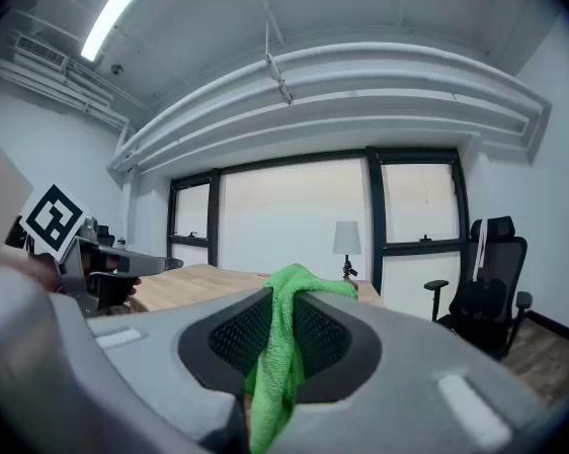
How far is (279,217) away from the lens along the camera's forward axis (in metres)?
1.46

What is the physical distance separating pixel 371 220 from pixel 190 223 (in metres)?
2.07

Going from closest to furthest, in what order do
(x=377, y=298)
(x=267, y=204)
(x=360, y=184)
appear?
(x=377, y=298) < (x=360, y=184) < (x=267, y=204)

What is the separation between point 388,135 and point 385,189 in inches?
17.29

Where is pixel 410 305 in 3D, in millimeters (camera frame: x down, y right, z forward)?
(708, 1083, 1043)

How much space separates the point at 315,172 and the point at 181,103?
1.25 meters

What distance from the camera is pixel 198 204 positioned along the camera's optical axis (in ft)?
5.88

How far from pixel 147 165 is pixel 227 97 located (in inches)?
72.92

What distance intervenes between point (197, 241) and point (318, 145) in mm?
1699

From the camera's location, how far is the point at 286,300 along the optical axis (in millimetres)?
102

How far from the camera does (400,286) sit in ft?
3.54

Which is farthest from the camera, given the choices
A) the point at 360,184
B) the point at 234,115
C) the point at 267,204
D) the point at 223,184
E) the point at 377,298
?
the point at 223,184

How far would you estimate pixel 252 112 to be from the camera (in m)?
0.99

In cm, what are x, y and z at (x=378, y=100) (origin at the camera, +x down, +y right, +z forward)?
(-91.2, 69.0, 79.9)

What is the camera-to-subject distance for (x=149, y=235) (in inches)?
66.20

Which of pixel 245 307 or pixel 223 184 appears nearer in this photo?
pixel 245 307

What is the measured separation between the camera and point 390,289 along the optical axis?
1.10 m

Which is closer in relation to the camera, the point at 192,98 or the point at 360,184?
the point at 192,98

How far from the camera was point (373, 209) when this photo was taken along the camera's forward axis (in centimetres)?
112.6

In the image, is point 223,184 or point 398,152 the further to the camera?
point 223,184

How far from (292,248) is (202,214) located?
46.48 inches

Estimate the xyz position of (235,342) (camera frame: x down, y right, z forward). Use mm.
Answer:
(58, -24, 66)

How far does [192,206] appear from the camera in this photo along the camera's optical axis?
6.016 feet
